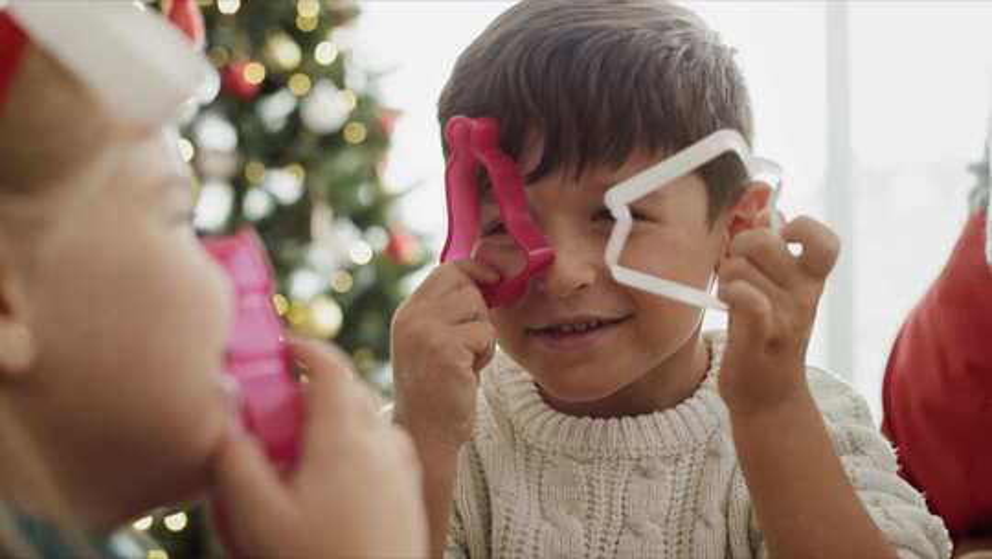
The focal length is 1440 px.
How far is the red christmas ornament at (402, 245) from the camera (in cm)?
271.5
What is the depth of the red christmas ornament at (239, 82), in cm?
252.9
